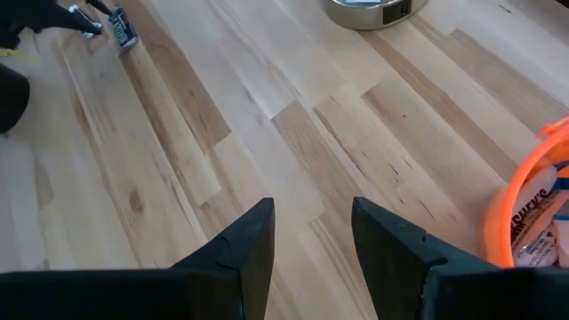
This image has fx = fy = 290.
### Along the approach direction, how far is the orange bowl at pixel [533, 213] past the fingertips?
7.8 cm

### To point the jaws dead-on at the orange bowl at pixel [533, 213], how much should they move horizontally and vertically in the tool frame?
15.9 cm right, 4.9 cm down

